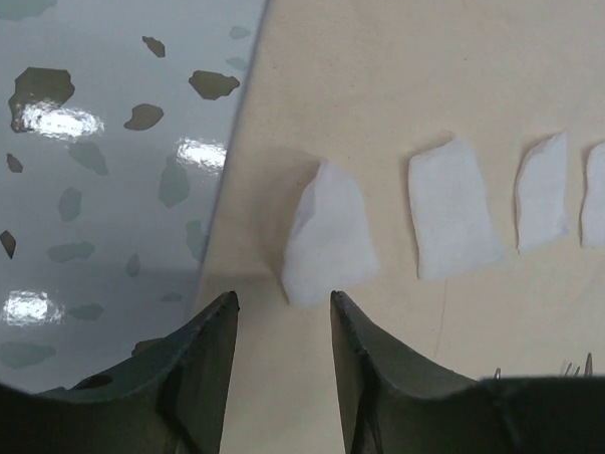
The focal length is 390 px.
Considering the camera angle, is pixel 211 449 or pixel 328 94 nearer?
pixel 211 449

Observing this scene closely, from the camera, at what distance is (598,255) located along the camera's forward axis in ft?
0.931

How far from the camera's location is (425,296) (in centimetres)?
21.3

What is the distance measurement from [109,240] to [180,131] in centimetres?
4.8

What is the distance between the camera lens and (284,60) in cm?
15.9

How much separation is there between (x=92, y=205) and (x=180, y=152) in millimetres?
36

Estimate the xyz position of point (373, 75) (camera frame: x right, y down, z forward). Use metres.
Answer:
(0.033, -0.069, 0.178)

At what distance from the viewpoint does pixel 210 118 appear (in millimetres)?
151

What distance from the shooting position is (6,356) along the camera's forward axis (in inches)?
5.23

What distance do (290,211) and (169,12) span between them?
8.7 cm

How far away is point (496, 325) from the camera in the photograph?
0.799ft

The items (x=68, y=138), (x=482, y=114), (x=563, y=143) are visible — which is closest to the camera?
(x=68, y=138)

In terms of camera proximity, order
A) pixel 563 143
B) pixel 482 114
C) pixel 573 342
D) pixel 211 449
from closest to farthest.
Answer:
pixel 211 449 < pixel 482 114 < pixel 563 143 < pixel 573 342

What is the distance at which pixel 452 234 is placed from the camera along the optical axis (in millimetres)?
213

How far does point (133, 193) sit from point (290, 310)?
0.083 m

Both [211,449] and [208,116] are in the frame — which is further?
[208,116]

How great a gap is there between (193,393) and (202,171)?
3.67 inches

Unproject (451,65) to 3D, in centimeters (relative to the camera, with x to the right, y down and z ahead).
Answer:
(7.6, -8.2, 19.8)

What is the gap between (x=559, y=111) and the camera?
0.240 metres

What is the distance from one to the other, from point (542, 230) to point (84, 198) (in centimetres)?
25.6

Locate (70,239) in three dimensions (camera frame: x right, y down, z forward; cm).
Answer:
(-8.1, 0.4, 13.7)

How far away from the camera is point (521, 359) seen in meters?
0.261

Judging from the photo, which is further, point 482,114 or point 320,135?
point 482,114
